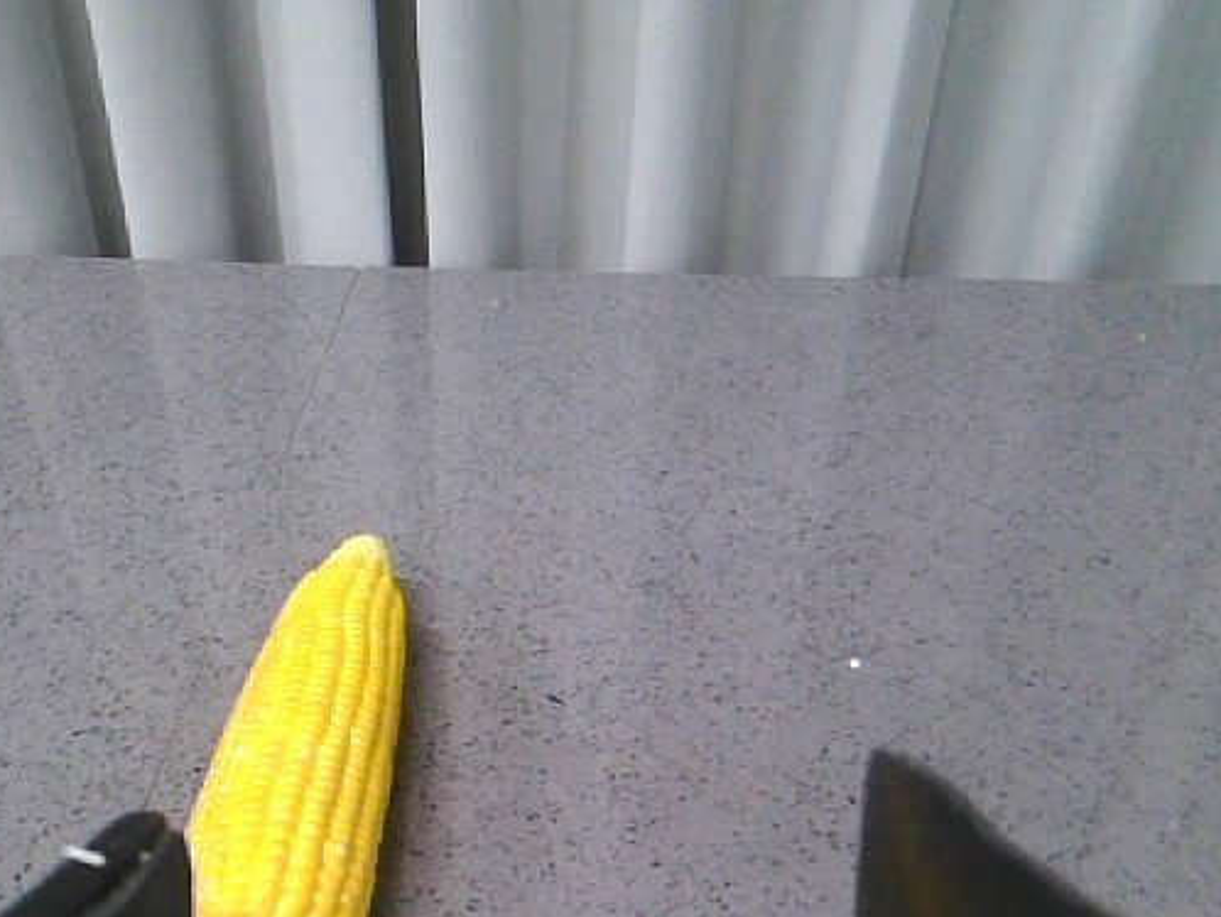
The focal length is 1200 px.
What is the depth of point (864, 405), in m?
0.571
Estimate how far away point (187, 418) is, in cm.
56.2
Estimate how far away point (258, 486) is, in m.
0.516
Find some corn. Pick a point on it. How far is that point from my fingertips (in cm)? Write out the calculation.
Where the fingertips would meet: pixel (540, 891), depth ~ 11.7 cm
Corn: pixel (290, 807), depth ~ 30.7 cm
Forward = object depth - fingertip depth = 30.7 - 11.7 = 19.0 cm
Right of the fingertips ~ -5.8 cm
Down from the fingertips ~ 3.1 cm
Total distance = sqrt(forward**2 + right**2 + down**2) = sqrt(19.0**2 + (-5.8)**2 + 3.1**2) = 20.1 cm
